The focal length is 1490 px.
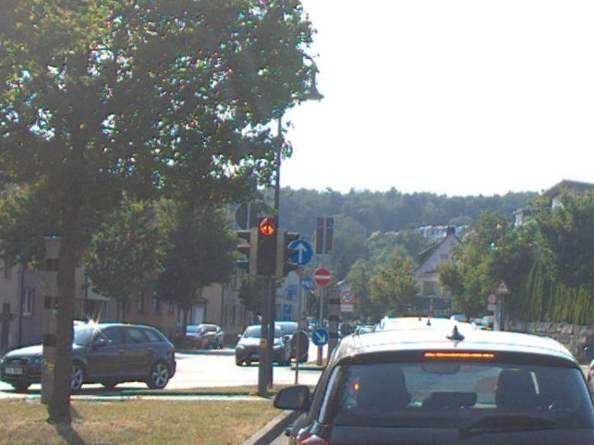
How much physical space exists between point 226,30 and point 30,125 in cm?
285

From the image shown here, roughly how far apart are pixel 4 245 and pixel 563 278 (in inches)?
935

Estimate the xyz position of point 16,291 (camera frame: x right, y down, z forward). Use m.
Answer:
(-13.33, 3.17, 72.34)

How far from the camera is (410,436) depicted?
6.46m

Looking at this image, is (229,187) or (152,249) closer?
(229,187)

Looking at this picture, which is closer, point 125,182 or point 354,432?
point 354,432

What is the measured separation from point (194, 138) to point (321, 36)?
250cm

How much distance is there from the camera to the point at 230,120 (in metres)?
17.7

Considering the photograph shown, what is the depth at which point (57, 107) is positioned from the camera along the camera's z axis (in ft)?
55.1

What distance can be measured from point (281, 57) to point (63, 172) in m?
2.97

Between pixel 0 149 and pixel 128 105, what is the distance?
6.13 feet

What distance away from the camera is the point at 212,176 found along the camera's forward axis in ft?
62.5

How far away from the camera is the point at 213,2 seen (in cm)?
1886

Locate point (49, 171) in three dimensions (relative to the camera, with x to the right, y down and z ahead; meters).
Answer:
(-2.87, -0.56, 17.76)

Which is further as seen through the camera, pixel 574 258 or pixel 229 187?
pixel 574 258

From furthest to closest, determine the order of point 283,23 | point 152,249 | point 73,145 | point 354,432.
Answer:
point 152,249 > point 73,145 > point 283,23 > point 354,432

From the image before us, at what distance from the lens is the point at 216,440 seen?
16869 millimetres

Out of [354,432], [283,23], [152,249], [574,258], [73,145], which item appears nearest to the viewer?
[354,432]

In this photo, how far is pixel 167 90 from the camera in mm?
17225

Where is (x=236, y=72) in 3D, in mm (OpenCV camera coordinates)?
(-721, -1695, 18052)

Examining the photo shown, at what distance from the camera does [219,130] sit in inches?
708

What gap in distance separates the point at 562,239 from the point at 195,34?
152 feet

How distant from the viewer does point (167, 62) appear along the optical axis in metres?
16.7
